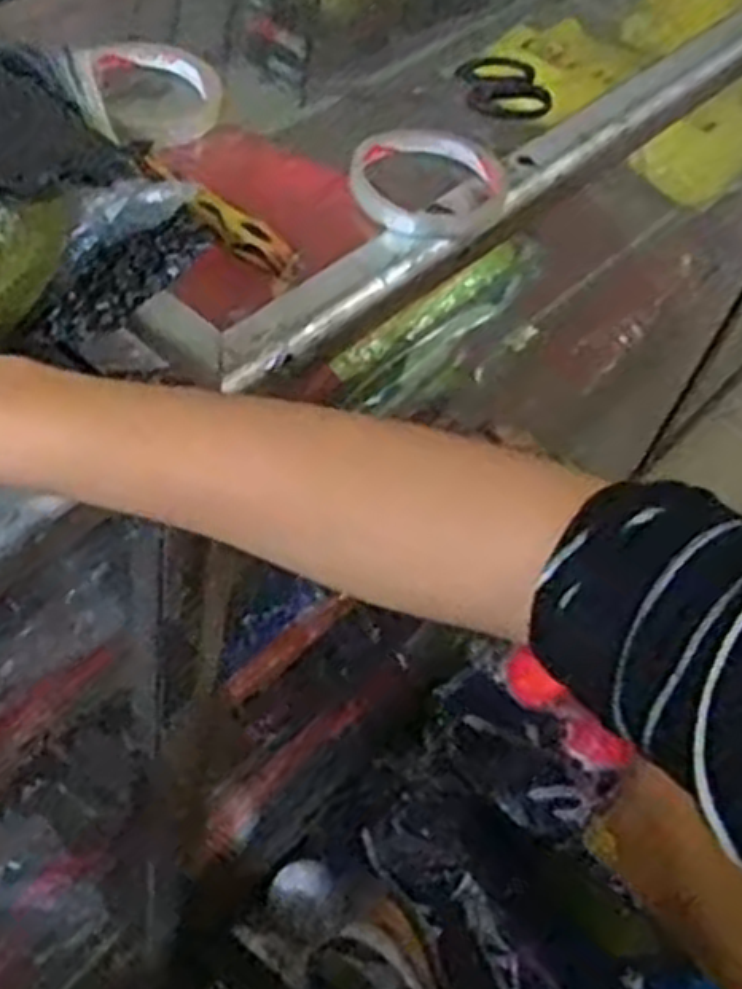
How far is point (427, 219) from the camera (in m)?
0.617
